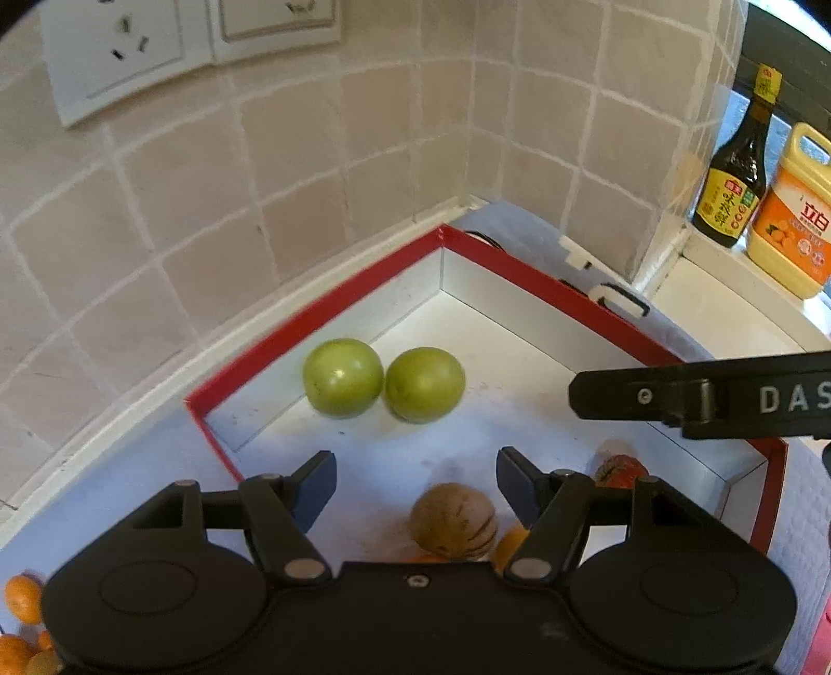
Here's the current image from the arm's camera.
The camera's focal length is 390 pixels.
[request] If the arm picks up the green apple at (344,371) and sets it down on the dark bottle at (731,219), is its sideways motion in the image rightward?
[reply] yes
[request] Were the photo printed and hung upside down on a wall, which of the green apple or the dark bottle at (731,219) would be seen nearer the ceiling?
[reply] the green apple
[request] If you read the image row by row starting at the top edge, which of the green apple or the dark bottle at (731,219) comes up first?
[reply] the dark bottle
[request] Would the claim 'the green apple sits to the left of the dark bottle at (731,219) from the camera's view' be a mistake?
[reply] no
